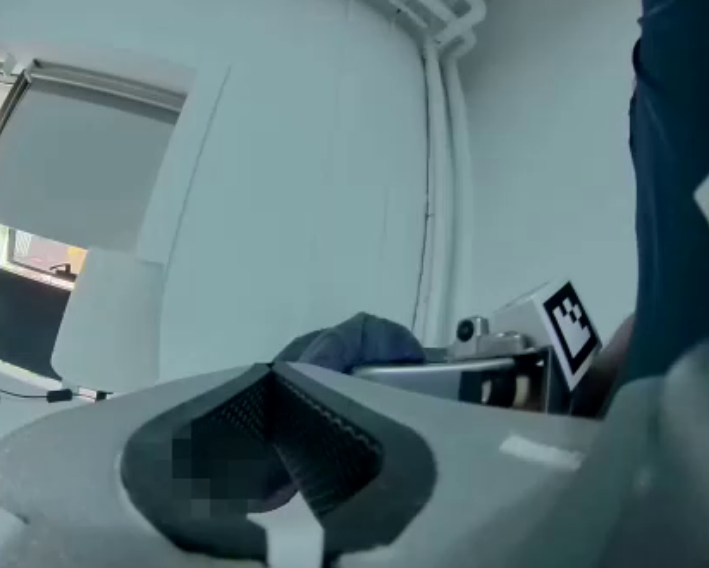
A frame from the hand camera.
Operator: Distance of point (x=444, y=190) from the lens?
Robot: 121.6 cm.
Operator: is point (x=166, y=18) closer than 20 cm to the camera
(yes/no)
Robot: No.
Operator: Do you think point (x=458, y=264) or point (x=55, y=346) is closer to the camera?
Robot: Point (x=55, y=346).
